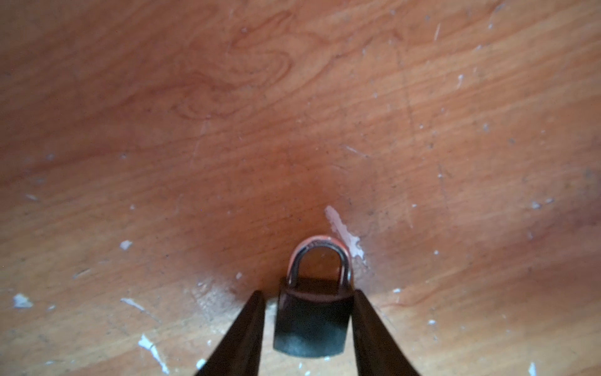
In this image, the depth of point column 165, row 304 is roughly 9.4 cm.
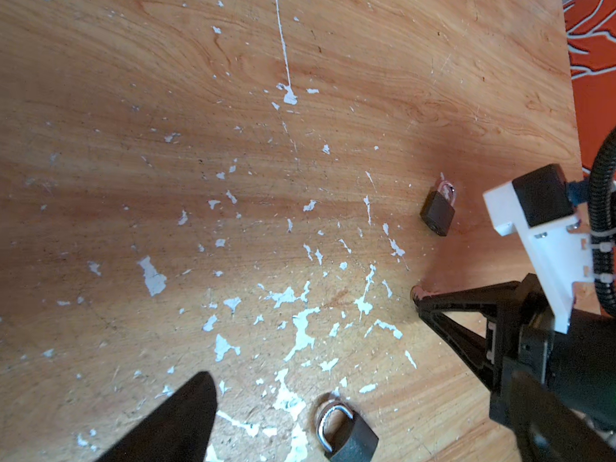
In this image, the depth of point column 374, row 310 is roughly 24.2 cm.
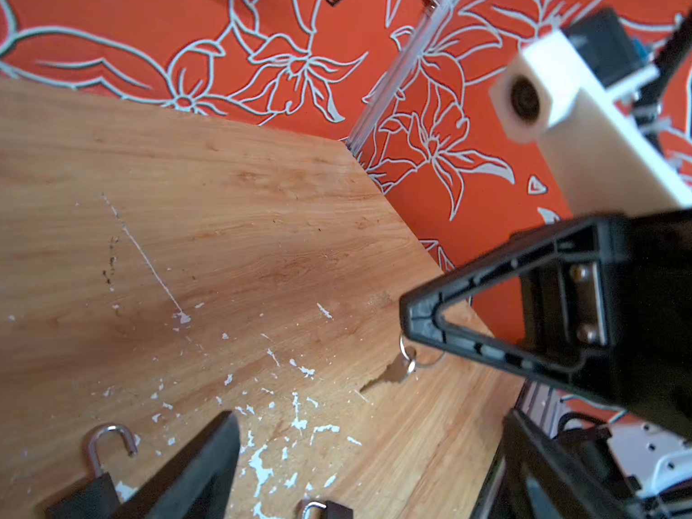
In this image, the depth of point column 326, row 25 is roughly 59.8 cm.
